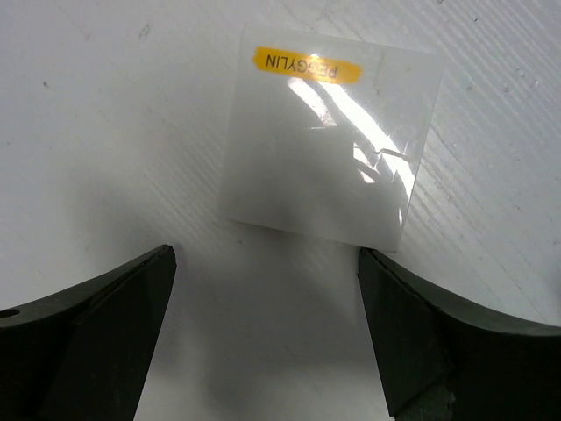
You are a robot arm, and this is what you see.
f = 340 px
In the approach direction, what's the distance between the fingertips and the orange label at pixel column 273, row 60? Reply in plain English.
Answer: The axial distance from the jaws to the orange label at pixel column 273, row 60 is 2.1 inches.
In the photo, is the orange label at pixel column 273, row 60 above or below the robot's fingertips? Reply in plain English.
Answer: The orange label at pixel column 273, row 60 appears above the robot's fingertips in the photo.
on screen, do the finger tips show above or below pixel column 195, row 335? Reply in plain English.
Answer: The finger tips appear above pixel column 195, row 335 in the image.
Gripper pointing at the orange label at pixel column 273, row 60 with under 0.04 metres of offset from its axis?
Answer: No.
